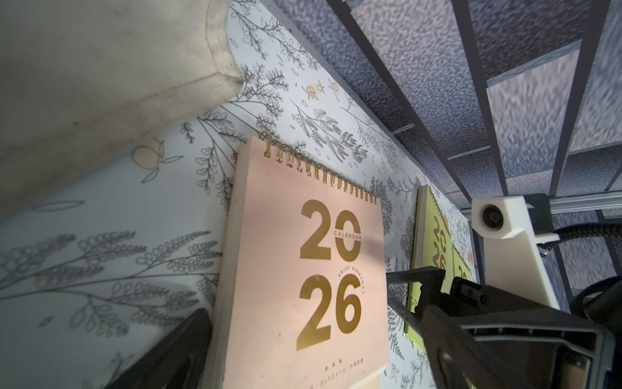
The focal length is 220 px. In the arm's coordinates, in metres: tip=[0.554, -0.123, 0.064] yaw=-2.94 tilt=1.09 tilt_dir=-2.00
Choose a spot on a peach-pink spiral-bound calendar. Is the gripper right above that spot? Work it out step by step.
Peach-pink spiral-bound calendar: at (301, 333)
Going straight down, the gripper lands at: (280, 311)
Gap right in the picture ≈ 0.016 m
Gap up in the picture ≈ -0.012 m
Picture right, in the arm's axes = (cos(yaw), sin(yaw)) = (cos(-2.94), sin(-2.94)) = (-0.980, -0.200)
Picture up, in the arm's axes = (-sin(yaw), cos(yaw)) = (0.200, -0.980)
Move = gap right * picture right + gap up * picture up = 0.016 * (-0.980, -0.200) + (-0.012) * (0.200, -0.980) = (-0.018, 0.009) m
New position = tip + move = (0.554, -0.123) + (-0.018, 0.009) = (0.536, -0.114) m
Length of the move = sqrt((-0.018)^2 + 0.009^2) = 0.02012 m
Lined up (within 0.02 m)? 0.02012 >= 0.02, so no
